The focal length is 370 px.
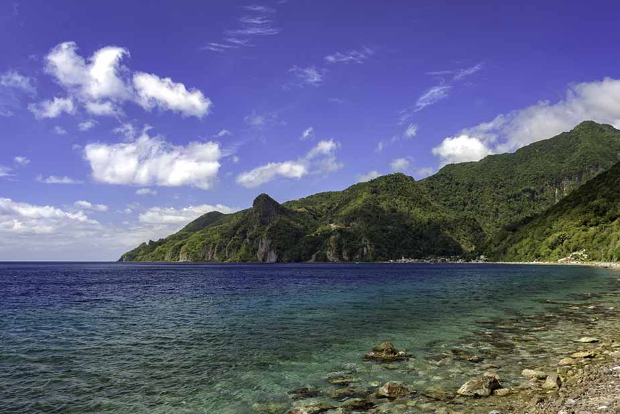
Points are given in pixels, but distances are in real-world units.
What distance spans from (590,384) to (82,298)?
69.9 meters

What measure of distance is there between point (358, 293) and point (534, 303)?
29.0 m

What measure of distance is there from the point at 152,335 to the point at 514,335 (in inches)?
1111

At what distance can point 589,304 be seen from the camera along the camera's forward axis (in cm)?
4388

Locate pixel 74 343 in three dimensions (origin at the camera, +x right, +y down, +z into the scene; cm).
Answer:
(-1801, 1039, 2853)

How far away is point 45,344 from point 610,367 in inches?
1406

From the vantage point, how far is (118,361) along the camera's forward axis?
23094mm

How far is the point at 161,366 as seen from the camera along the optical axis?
21.9 meters

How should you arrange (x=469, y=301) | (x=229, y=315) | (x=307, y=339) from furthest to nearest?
(x=469, y=301)
(x=229, y=315)
(x=307, y=339)

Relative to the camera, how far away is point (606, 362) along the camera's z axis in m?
18.6

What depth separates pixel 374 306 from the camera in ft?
157

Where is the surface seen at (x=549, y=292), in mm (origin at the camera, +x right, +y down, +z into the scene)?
(38215, 13702, 59688)

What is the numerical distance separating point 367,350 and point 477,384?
9.67 metres

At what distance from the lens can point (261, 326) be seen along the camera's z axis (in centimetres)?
3491

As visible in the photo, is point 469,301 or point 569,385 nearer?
point 569,385

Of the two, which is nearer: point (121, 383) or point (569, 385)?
point (569, 385)

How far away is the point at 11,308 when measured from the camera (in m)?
50.7

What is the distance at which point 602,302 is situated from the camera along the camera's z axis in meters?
45.4

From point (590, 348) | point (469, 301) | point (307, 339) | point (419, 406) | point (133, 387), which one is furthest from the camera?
point (469, 301)

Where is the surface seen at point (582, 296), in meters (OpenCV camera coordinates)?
(38.46, 12.57, 52.69)

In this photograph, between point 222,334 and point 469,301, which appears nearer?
point 222,334

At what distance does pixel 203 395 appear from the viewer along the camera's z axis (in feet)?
56.2

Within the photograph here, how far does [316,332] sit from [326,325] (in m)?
3.78
